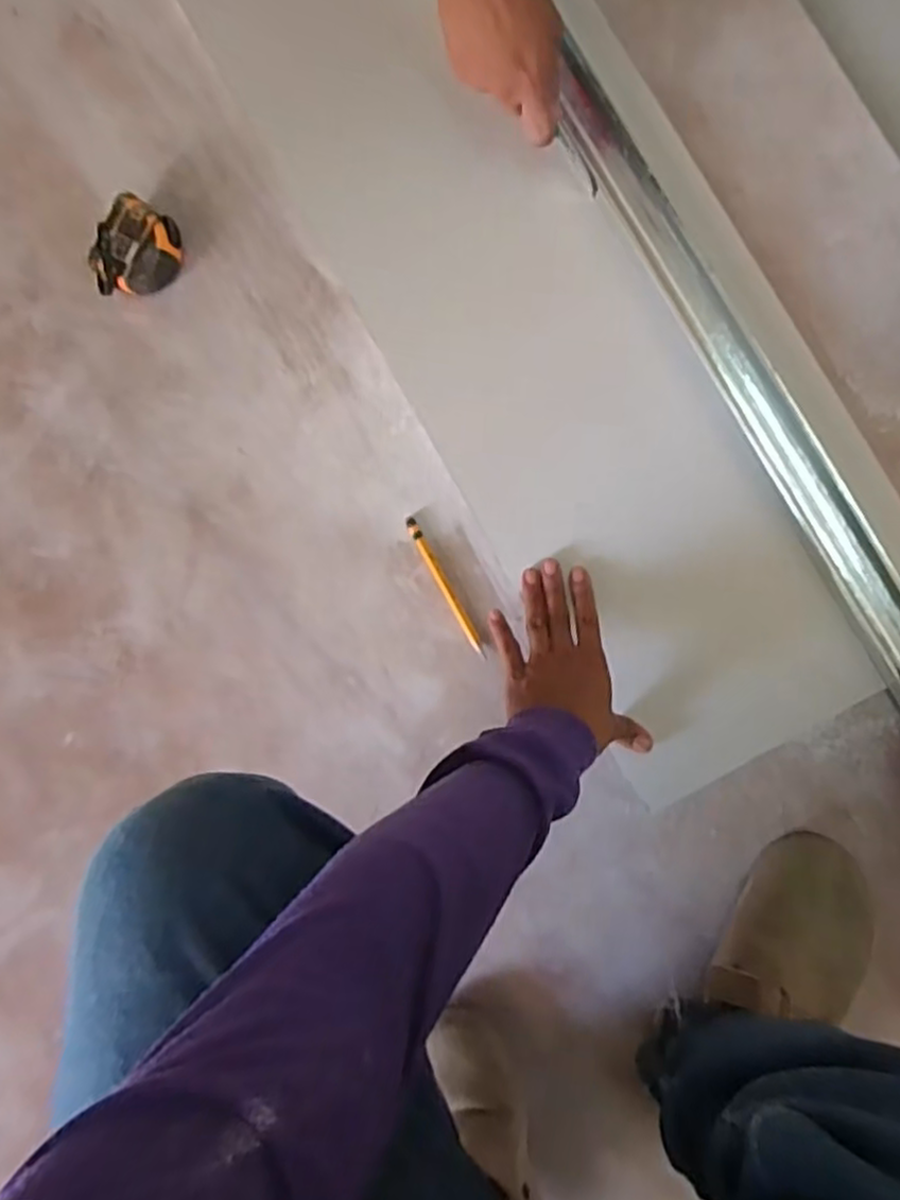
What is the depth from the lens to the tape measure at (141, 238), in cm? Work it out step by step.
Edges: (133, 193), (133, 296)
True size across the view ≈ 9.2 cm
Apparent size = 296 − 193 = 103 px
Focal length ≈ 740 px
Distance = focal length × true size ÷ apparent size = 740 × 9.2 ÷ 103 = 66.1 cm
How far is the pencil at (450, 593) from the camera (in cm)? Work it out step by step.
Edges: (406, 517), (483, 654)
True size across the view ≈ 14.0 cm
Apparent size = √((483 − 406)² + (654 − 517)²) = 157 px
Distance = focal length × true size ÷ apparent size = 740 × 14.0 ÷ 157 = 66.0 cm
